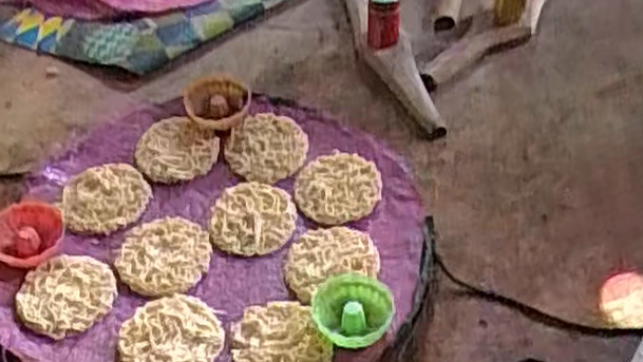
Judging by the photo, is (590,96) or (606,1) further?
(606,1)

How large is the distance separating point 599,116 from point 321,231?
0.317m

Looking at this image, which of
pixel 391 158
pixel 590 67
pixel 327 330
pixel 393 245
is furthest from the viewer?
pixel 590 67

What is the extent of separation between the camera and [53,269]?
658 mm

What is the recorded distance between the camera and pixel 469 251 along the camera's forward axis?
0.718 meters

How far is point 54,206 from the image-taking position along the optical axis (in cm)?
70.6

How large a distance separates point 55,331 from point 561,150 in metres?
0.491

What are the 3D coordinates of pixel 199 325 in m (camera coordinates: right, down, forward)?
(-0.095, 0.112, 0.628)

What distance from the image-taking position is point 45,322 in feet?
2.064

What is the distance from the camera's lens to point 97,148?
2.499 ft

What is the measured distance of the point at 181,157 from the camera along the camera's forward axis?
74.8 centimetres

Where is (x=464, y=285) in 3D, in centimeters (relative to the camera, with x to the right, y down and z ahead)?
(12.1, 8.9, 69.3)

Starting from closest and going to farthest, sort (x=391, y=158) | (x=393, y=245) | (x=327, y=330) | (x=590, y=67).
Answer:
1. (x=327, y=330)
2. (x=393, y=245)
3. (x=391, y=158)
4. (x=590, y=67)

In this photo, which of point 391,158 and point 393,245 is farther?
point 391,158

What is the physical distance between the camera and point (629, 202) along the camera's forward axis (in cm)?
74.6

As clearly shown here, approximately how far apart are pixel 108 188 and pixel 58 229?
64 mm

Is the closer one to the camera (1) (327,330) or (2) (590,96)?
(1) (327,330)

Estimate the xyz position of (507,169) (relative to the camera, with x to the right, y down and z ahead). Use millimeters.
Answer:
(179, -11, 785)

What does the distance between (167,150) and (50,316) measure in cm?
19.4

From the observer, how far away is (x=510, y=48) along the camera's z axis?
902mm

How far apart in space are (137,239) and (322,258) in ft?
0.522

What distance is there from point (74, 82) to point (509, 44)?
1.564 feet

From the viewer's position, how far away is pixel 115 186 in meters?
0.722
